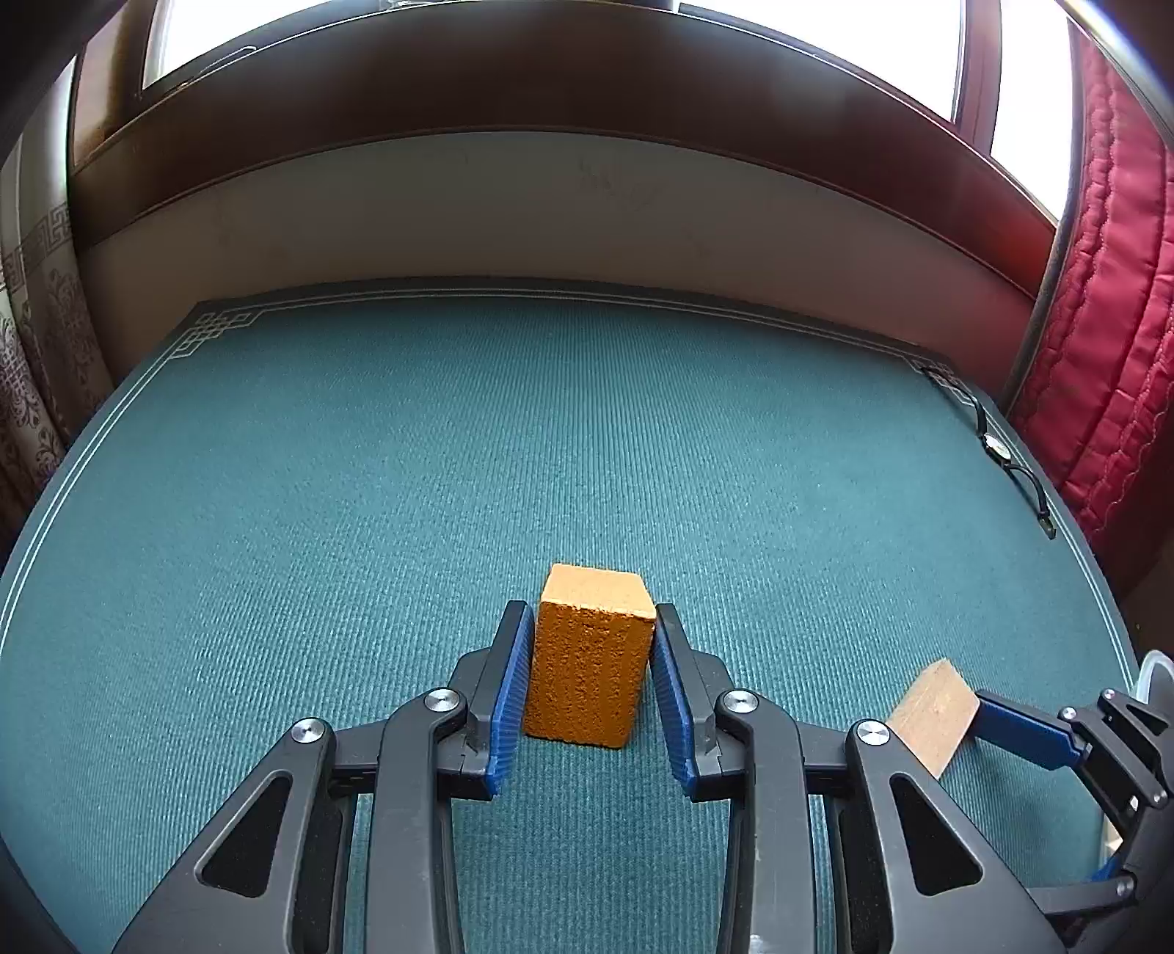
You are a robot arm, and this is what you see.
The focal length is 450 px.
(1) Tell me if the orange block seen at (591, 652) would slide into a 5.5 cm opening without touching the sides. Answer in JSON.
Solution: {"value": true}
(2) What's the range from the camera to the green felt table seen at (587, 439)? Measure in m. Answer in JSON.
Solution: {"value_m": 0.194}
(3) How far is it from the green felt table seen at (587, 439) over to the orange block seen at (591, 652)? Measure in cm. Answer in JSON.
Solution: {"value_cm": 10.8}
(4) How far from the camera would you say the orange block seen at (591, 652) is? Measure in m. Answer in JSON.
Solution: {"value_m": 0.106}
